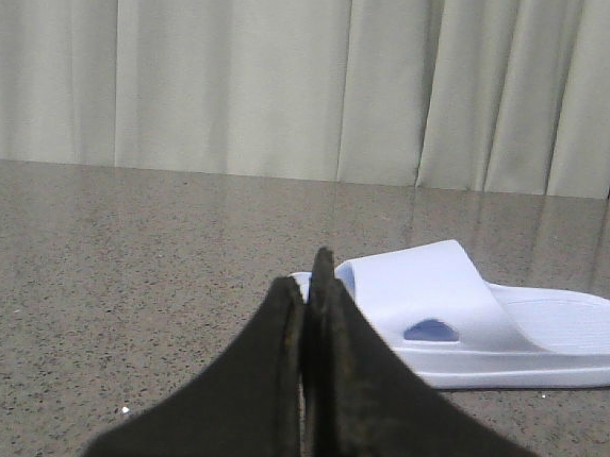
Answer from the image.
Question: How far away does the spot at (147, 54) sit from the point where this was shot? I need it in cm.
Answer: Approx. 70.1 centimetres.

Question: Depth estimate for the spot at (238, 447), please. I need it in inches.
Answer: Approx. 2.3 inches.

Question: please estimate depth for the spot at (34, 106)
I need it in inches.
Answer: Approx. 28.4 inches.

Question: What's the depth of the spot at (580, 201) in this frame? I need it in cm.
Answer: Approx. 75.6 centimetres.

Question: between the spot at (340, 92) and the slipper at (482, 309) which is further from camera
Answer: The spot at (340, 92).

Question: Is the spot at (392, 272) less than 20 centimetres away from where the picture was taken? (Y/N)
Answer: N.

